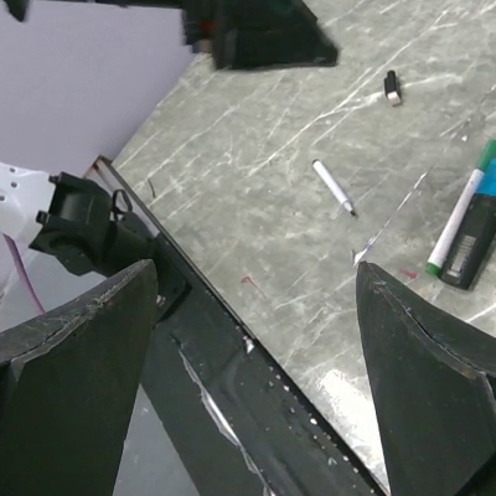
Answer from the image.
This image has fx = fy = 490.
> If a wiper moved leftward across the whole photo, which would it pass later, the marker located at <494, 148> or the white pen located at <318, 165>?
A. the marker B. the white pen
B
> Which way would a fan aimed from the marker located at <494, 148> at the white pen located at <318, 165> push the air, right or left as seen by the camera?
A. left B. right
A
